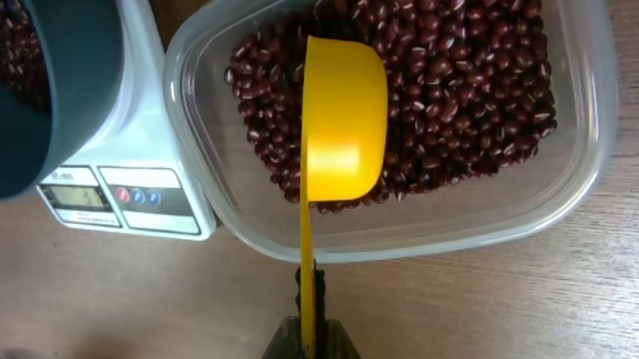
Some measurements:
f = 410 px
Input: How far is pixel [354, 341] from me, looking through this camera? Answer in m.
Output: The depth is 0.308 m.
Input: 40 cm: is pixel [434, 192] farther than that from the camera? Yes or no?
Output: No.
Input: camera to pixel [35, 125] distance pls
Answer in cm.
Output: It's 24.5 cm away.
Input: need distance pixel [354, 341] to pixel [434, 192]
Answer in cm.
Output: Straight line: 14.2 cm.
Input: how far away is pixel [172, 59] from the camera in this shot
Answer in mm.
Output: 173 mm or so.
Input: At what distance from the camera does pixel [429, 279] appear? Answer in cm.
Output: Around 25.9 cm.
